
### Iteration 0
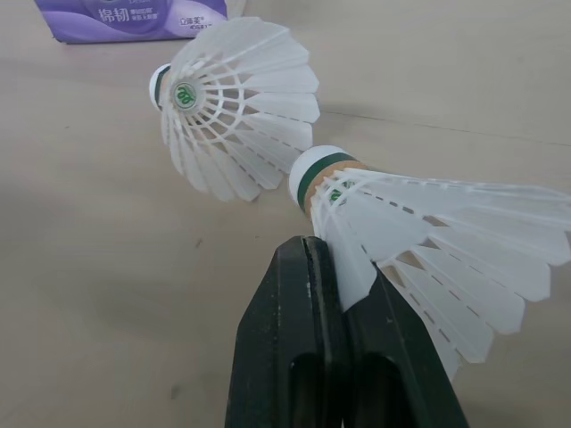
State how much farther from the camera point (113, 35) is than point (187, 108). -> ~7.8 centimeters
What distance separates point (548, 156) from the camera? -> ~13.6 centimeters
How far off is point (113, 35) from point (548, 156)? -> ~25.2 centimeters
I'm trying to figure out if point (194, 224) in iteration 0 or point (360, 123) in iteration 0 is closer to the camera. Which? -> point (194, 224) in iteration 0

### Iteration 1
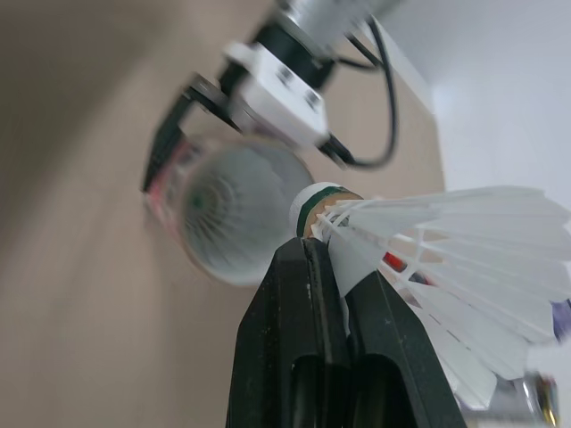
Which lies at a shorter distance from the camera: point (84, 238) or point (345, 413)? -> point (345, 413)
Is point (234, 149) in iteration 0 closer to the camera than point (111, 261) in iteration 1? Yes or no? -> yes

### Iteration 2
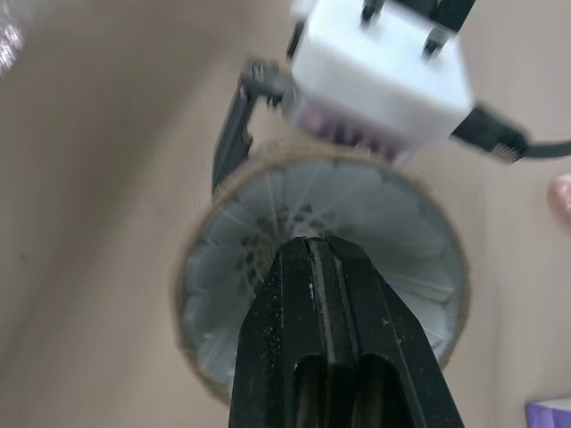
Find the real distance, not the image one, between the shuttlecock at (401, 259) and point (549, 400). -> ~27.2 centimeters
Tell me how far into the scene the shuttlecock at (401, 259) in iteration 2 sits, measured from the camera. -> ~9.4 centimeters
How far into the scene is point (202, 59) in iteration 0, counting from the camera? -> ~14.6 centimeters

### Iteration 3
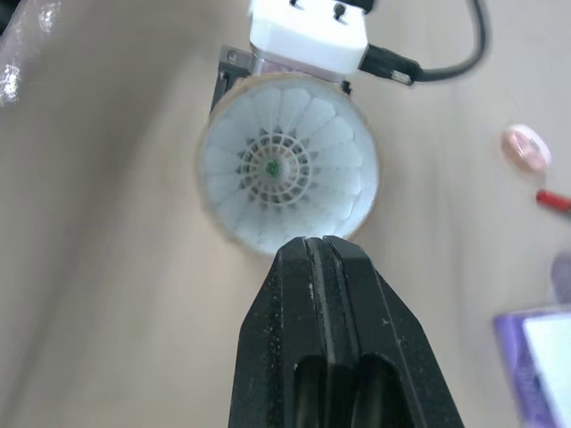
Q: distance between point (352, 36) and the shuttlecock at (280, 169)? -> ~6.0 centimeters
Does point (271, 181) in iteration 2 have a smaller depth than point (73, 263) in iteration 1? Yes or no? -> yes

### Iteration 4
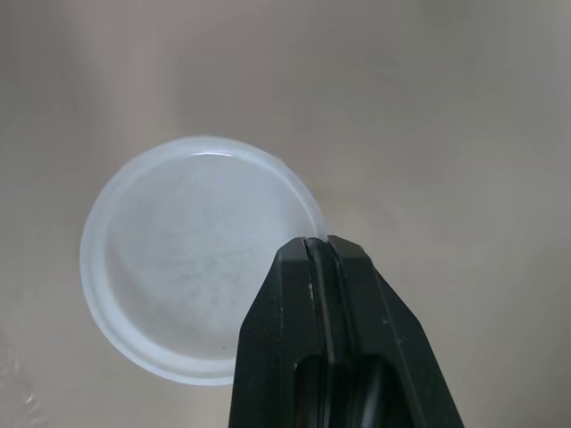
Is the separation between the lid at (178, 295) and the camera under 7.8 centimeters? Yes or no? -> no
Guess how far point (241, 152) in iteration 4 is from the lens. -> ~9.7 centimeters
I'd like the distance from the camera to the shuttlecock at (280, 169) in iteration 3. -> ~15.2 centimeters
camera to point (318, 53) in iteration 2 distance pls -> ~7.8 centimeters
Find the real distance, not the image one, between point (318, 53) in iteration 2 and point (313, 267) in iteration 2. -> ~4.8 centimeters
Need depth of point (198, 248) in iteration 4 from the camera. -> ~10.1 centimeters
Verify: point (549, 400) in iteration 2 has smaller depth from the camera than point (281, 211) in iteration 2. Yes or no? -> no
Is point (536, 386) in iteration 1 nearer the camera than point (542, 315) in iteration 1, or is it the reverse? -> point (542, 315) in iteration 1
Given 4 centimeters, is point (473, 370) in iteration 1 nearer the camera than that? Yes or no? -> no
